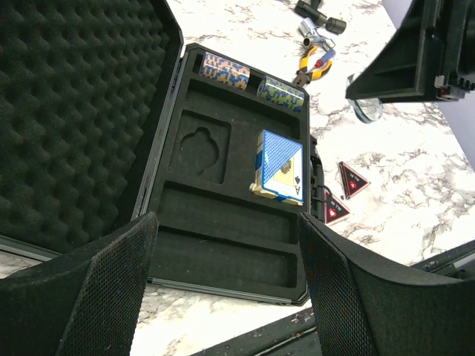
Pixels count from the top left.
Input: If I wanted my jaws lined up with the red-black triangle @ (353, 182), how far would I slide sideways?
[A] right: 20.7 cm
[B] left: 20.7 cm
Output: A
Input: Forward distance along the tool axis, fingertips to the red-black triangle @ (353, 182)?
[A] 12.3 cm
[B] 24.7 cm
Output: B
